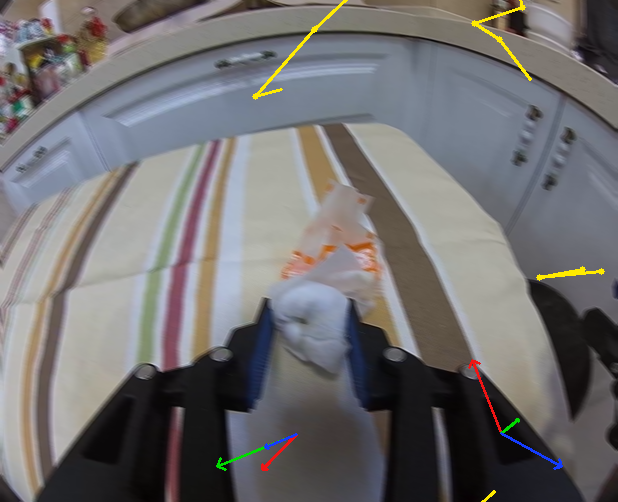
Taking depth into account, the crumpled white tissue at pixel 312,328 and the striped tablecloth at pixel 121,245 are 18.7 cm apart.
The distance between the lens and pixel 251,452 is 8.9 cm.
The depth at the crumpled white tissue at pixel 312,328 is 10.5 cm.
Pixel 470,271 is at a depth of 14.3 cm.
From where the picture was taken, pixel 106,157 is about 43.2 cm away.
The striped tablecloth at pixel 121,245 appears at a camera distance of 18.2 cm.
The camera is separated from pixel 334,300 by 10.6 cm.
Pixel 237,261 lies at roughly 16.3 cm from the camera.
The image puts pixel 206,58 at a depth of 36.6 cm.
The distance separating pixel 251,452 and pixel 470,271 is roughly 16.3 cm.
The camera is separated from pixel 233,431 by 9.6 cm.
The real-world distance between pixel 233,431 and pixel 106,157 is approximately 63.1 cm.
